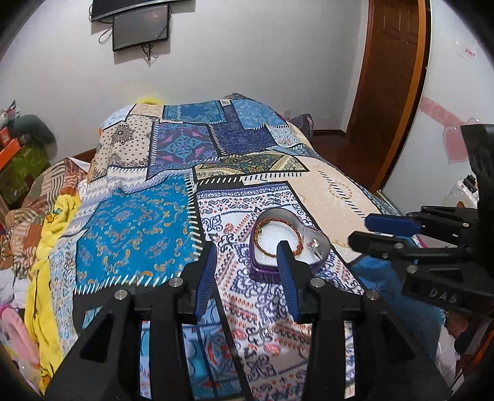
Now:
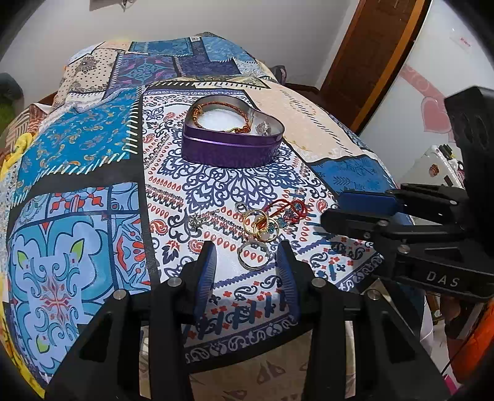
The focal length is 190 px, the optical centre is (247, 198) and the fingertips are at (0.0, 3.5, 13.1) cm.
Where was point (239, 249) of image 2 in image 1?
[298, 347]
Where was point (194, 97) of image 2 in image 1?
[245, 199]
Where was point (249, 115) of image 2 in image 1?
[300, 232]
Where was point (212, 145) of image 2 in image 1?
[276, 273]
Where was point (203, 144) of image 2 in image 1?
[269, 273]
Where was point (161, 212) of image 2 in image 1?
[239, 324]
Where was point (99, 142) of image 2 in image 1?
[165, 250]
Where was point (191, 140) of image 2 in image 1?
[261, 272]
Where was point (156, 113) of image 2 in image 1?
[215, 223]
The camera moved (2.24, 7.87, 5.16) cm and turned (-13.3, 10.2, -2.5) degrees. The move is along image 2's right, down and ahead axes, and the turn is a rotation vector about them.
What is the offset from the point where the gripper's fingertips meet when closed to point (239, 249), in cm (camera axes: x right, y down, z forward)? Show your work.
Match in image 1: (298, 347)
Lens distortion: too large to triangulate
Estimated depth ≈ 12.8 cm
Right of the camera = (x − centre x) × depth ÷ focal length = (239 − 247) × 12.8 ÷ 190 = -0.5 cm
Down from the camera = (y − centre y) × depth ÷ focal length = (249 − 198) × 12.8 ÷ 190 = 3.4 cm
Offset = (right, down, depth) − fingertips = (-0.5, 3.4, 12.8) − (0.0, 3.5, 13.1) = (-0.5, -0.1, -0.3) cm
Between the fingers? yes
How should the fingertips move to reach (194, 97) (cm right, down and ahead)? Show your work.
Match in image 1: (245, 199)
Lens distortion: too large to triangulate
Estimated depth ≈ 24.6 cm
Right of the camera ≈ -7.9 cm
Down from the camera ≈ -15.0 cm
Offset = (right, down, depth) − fingertips = (-7.9, -15.0, 24.6) − (0.0, 3.5, 13.1) = (-7.9, -18.5, 11.5) cm
Between the fingers? no
